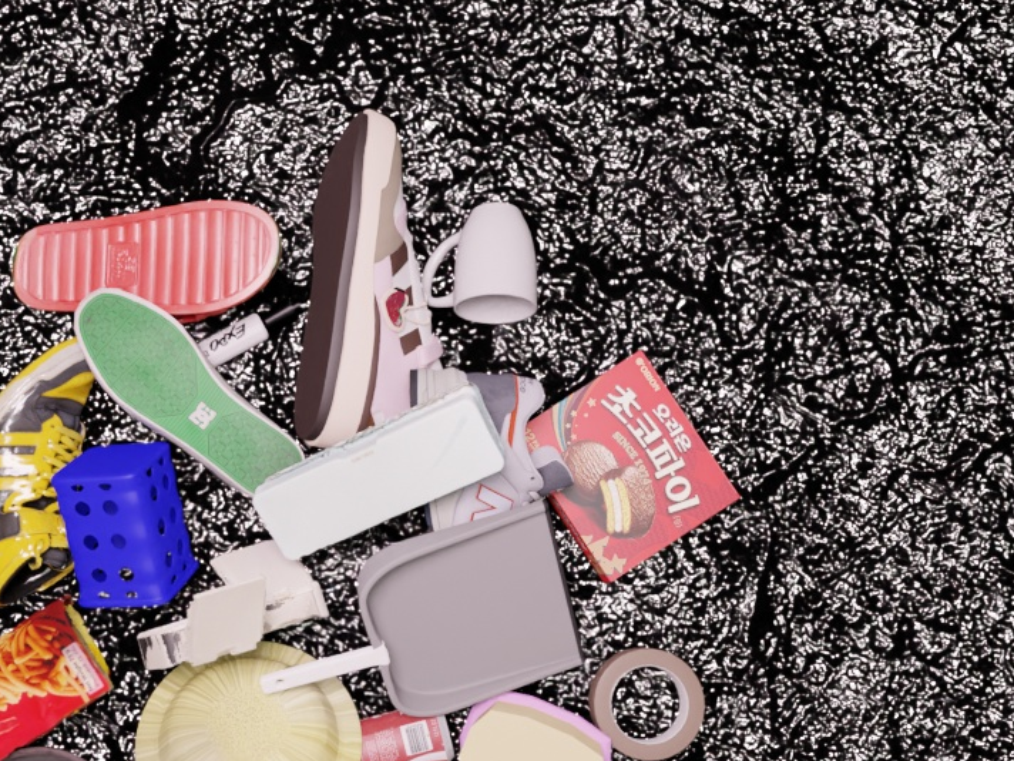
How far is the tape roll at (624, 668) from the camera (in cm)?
112.0
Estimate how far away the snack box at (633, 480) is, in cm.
113.5
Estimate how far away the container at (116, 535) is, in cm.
108.1
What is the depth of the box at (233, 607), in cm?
103.8
